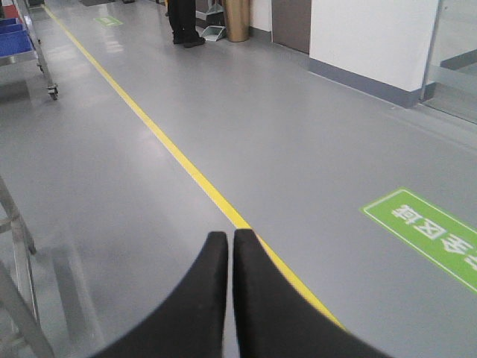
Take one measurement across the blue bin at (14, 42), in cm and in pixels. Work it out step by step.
Actual span ~ 15.1 cm
Opposite edges: (12, 32), (16, 53)
Span in the image = sqrt((16 - 12)**2 + (53 - 32)**2) = 21 px
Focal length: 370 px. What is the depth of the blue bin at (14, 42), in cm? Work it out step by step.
Depth = focal length * actual span / span in the image = 370 * 15.1 / 21 = 266.0 cm
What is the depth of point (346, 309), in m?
1.202
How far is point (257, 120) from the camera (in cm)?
239.9
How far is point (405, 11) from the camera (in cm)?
219.2
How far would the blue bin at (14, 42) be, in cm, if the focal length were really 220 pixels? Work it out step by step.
Depth = focal length * actual span / span in the image = 220 * 15.1 / 21 = 158.2 cm
